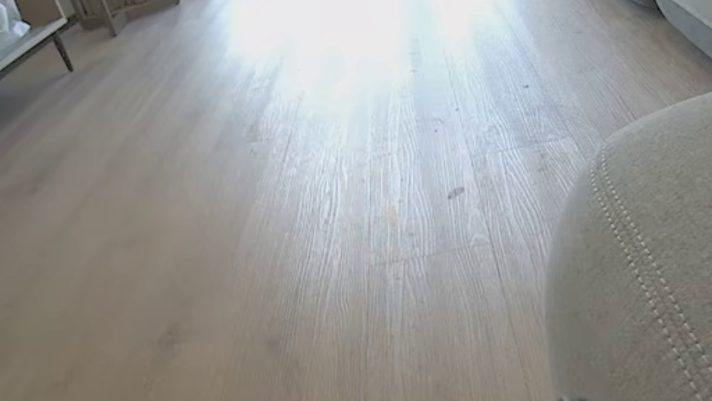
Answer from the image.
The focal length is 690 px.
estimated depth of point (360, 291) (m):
0.92
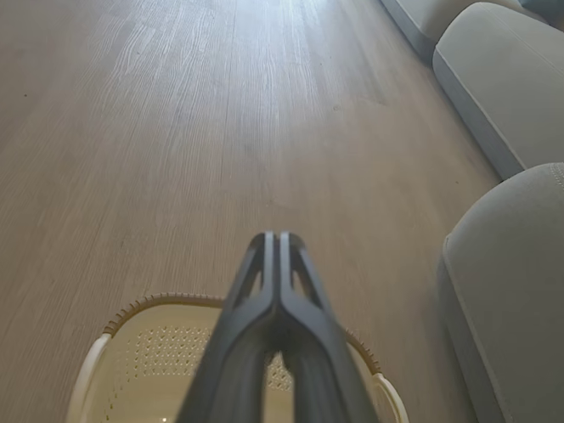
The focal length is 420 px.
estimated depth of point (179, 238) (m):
0.68
